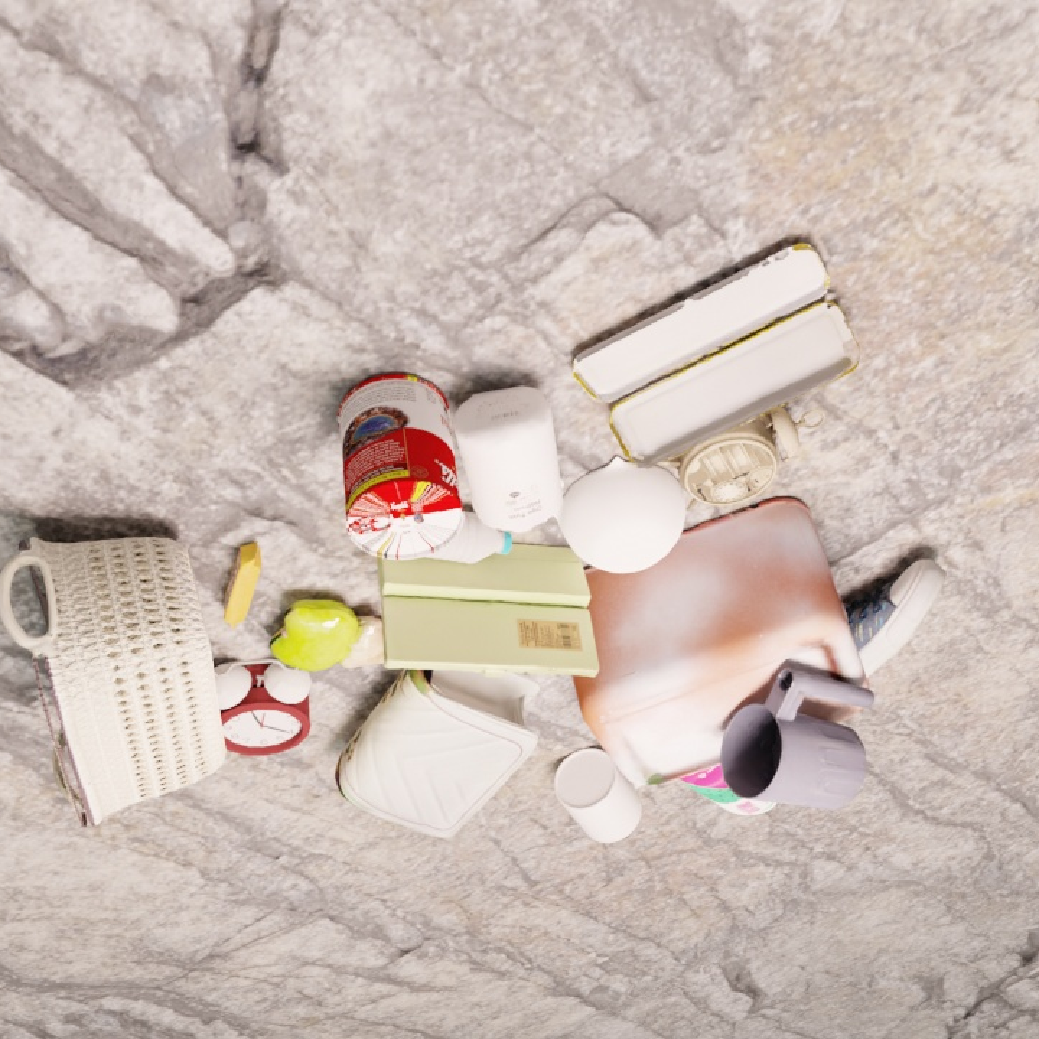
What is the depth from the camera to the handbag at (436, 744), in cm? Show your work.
Opposite edges: (342, 753), (533, 753)
Real size parallel to the image plane ≈ 19.0 cm
Apparent size = 533 - 342 = 191 px
Focal length ≈ 1320 px
Distance = focal length × real size / apparent size = 1320 × 19.0 / 191 = 131.3 cm
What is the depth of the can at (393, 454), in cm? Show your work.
Opposite edges: (393, 373), (408, 559)
Real size parallel to the image plane ≈ 14.2 cm
Apparent size = √((408 - 393)² + (559 - 373)²) = 187 px
Distance = focal length × real size / apparent size = 1320 × 14.2 / 187 = 100.2 cm
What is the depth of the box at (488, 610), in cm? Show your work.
Opposite edges: (381, 613), (590, 613)
Real size parallel to the image plane ≈ 17.9 cm
Apparent size = 590 - 381 = 209 px
Distance = focal length × real size / apparent size = 1320 × 17.9 / 209 = 113.1 cm
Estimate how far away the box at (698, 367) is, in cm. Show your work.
Opposite edges: (585, 391), (827, 269)
Real size parallel to the image plane ≈ 21.2 cm
Apparent size = √((827 - 585)² + (391 - 269)²) = 271 px
Distance = focal length × real size / apparent size = 1320 × 21.2 / 271 = 103.3 cm
